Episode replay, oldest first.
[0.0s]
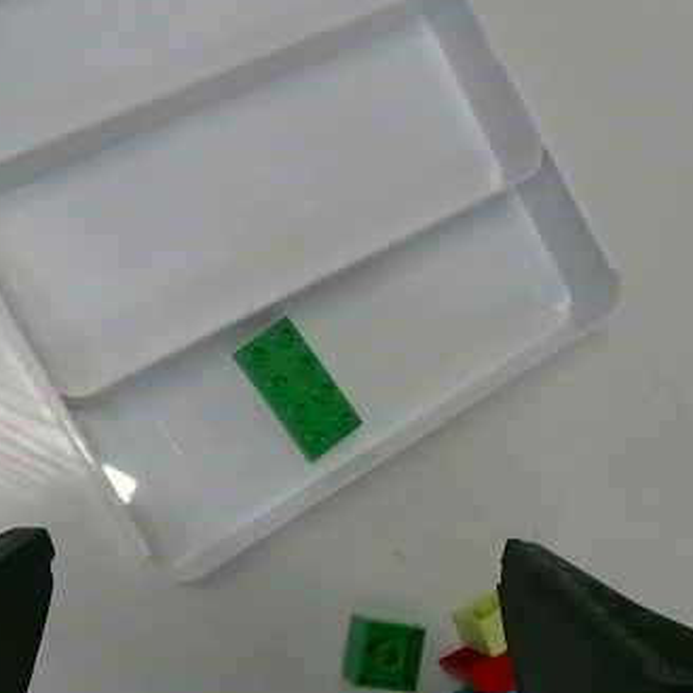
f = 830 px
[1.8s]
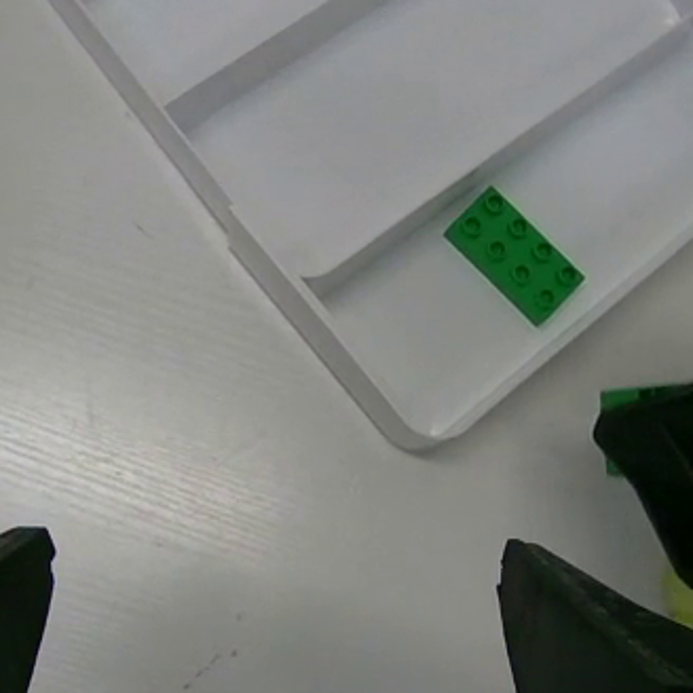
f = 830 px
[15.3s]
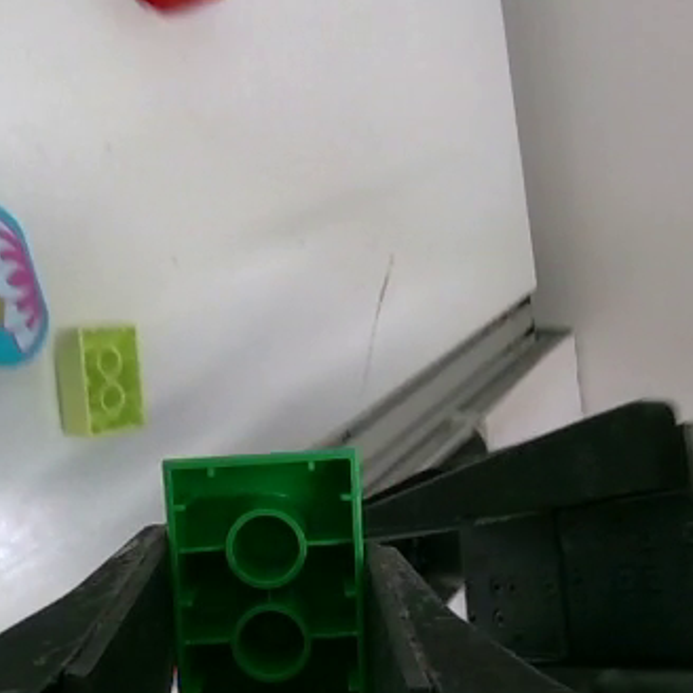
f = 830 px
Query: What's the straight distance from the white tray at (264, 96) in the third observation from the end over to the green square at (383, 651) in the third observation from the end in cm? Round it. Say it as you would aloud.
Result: Twenty-seven centimetres
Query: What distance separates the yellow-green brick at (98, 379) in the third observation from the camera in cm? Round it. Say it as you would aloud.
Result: Thirty-seven centimetres
